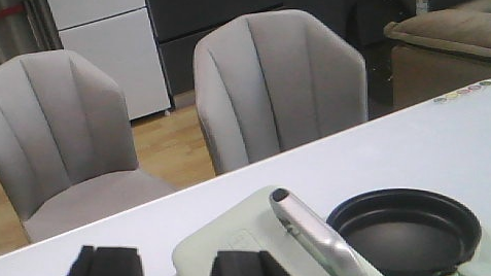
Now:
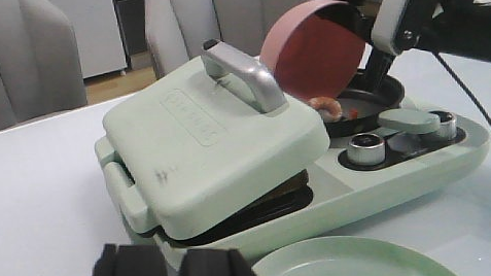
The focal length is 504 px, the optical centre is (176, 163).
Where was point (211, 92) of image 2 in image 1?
[282, 242]
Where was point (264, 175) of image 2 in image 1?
out of view
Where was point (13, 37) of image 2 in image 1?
[67, 105]
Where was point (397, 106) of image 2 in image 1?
[475, 250]
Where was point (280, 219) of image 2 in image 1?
out of view
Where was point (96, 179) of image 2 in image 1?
out of view
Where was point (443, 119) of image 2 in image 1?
out of view
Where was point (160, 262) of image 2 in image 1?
on the gripper
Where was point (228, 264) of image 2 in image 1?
on the gripper
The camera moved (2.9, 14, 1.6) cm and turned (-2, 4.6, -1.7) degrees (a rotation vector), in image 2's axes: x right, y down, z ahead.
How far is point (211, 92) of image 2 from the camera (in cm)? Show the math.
In image 1: (282, 242)
Lens distortion: small
With the camera's turn undone = (282, 242) rotated by (2, -4.6, 1.7) degrees = (238, 226)
Disparity in y = 226 − 92 = 134 px
Pixels from centre = 226 − 163 = 63 px
Depth = (focal length × move down − pixels from centre × move ahead) ÷ disparity = (504 × 14 − 63 × 1.6) ÷ 134 = (7056 − 100.8) ÷ 134 = 6955.2 ÷ 134 = 51.9 cm
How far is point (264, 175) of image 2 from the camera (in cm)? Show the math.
In image 1: out of view, so can't triangulate
Depth ≈ 41.3 cm
